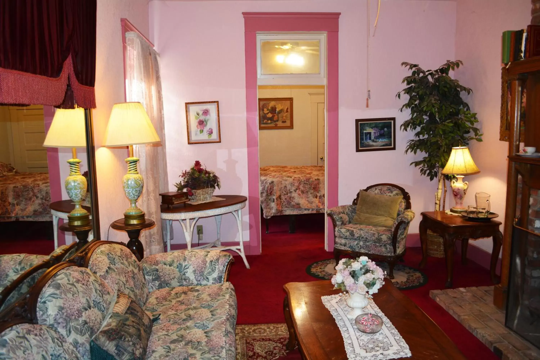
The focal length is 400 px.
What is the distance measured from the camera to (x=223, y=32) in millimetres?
4738

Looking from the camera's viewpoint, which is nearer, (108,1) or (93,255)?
(93,255)

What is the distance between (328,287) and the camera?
2791 mm

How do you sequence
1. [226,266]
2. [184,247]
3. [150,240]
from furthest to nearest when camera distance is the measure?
[184,247], [150,240], [226,266]

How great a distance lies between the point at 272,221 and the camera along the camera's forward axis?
6.73 meters

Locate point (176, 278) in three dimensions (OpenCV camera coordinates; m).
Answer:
(-0.68, 0.71, 2.91)

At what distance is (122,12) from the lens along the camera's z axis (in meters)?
3.63

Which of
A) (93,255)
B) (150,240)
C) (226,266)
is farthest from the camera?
(150,240)

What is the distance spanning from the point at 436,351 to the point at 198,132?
3613 millimetres

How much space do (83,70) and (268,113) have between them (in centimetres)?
626

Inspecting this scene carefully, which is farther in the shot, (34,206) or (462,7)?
(462,7)

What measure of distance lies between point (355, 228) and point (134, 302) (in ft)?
8.63

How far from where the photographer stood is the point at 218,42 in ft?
15.5

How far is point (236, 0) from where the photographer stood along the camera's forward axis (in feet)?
15.4

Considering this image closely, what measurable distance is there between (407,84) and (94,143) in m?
3.37

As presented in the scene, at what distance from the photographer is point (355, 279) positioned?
90.9 inches

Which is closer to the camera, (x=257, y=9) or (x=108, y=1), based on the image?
(x=108, y=1)

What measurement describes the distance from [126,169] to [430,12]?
3998mm

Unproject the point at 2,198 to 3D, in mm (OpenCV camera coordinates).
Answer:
(-1117, 77, 1682)

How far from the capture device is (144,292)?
270 centimetres

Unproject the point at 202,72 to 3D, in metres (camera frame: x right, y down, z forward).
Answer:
(-0.80, -1.27, 4.77)

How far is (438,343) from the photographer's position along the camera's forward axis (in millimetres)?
2055

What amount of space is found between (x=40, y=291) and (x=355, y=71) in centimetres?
419
